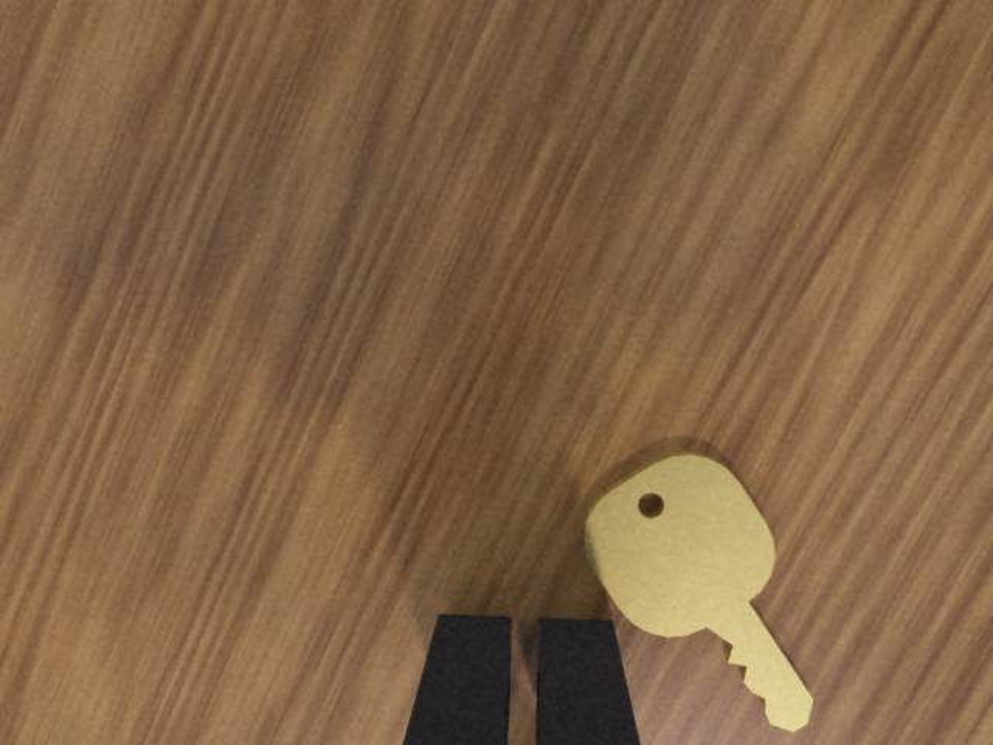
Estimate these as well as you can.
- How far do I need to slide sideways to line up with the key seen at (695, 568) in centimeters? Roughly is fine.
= 3 to the right
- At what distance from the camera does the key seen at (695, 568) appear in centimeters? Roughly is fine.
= 13
